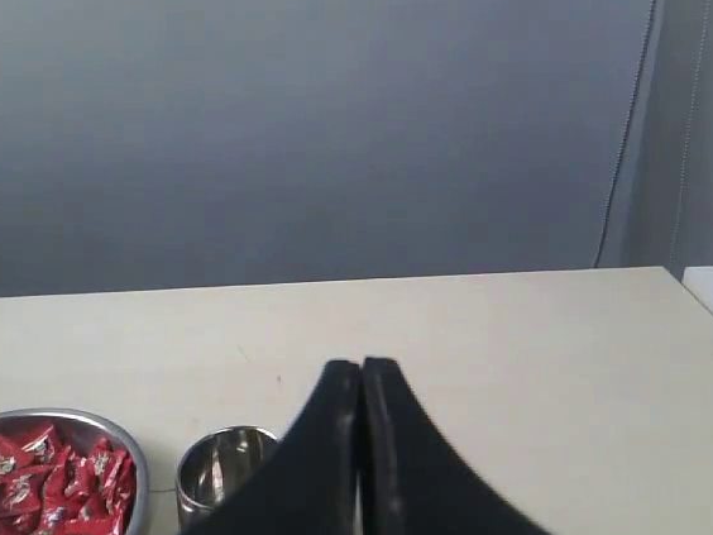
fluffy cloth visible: No.
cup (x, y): (x=218, y=469)
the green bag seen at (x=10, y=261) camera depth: Can't see any green bag.
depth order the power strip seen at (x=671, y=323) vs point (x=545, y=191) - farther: No power strip in this image.
